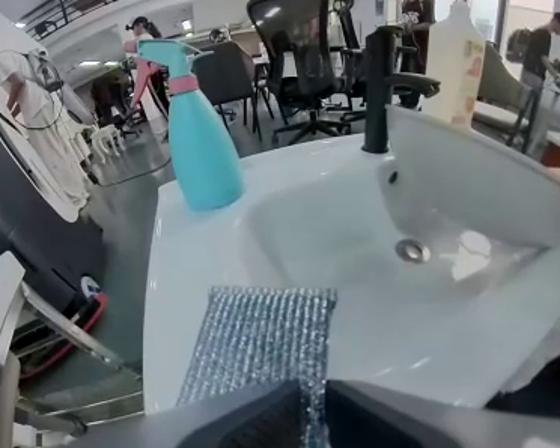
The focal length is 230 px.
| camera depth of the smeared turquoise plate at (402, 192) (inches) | No smeared turquoise plate in this image |
| estimated 3D distance, the spot at (228, 314) to the spot at (464, 345) (inches) | 6.5 |
| pixel of the scrubber | (258, 337) |
| the spot at (359, 215) depth estimate (inches) | 13.8 |
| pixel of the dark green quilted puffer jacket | Not in this picture |
